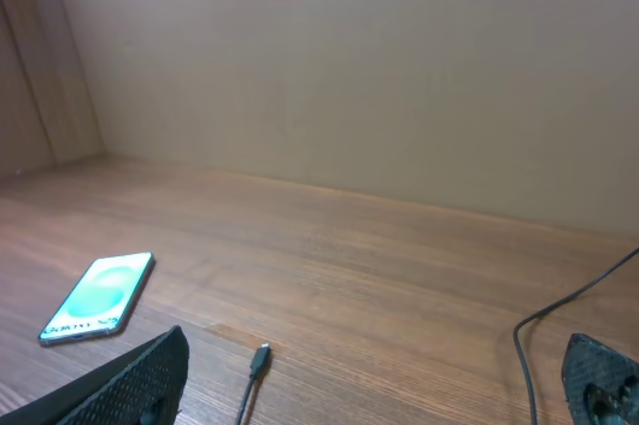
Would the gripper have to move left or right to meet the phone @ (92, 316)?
left

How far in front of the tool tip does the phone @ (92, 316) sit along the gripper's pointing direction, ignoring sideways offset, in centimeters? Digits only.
23.0

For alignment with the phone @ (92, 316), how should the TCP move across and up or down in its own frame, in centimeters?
left: 28.2, then down: 18.4

